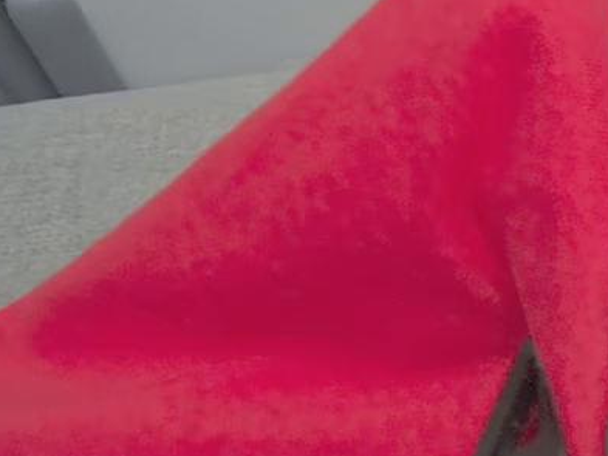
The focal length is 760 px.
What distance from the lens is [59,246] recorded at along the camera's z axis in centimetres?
26.6

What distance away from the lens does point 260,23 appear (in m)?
0.58

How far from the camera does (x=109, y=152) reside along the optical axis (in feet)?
0.97

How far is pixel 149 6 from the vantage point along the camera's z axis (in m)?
0.57

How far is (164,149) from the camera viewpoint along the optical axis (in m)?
0.29
